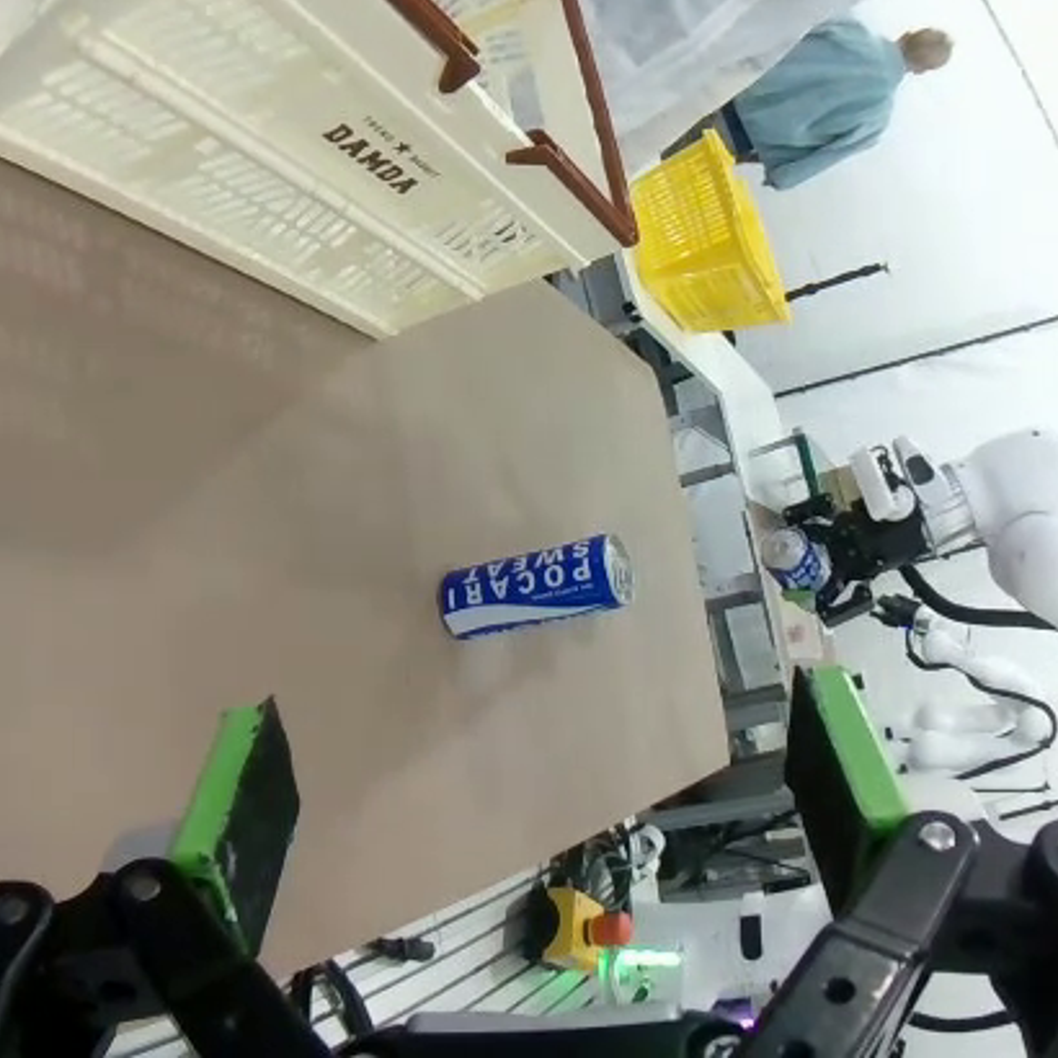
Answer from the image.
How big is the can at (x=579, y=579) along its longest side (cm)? About 13.6 cm.
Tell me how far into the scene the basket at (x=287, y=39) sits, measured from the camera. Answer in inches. About 14.4 in.
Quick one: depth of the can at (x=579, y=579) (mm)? About 615 mm.
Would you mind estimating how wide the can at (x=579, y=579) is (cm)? About 5.0 cm.
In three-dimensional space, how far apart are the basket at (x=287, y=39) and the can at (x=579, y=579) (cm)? About 38.8 cm.
